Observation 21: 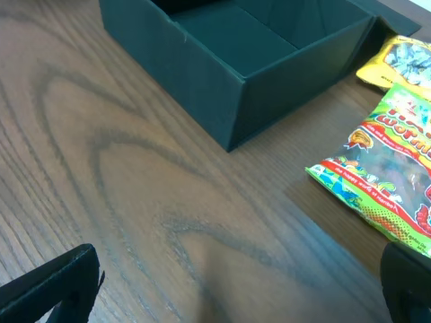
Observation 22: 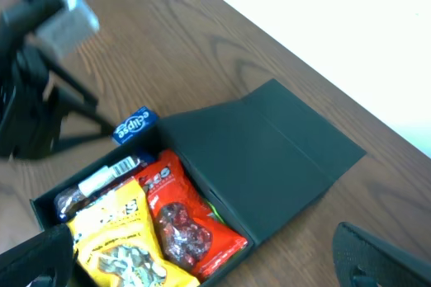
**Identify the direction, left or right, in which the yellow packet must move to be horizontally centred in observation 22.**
Right

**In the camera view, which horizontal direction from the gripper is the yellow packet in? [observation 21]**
Right

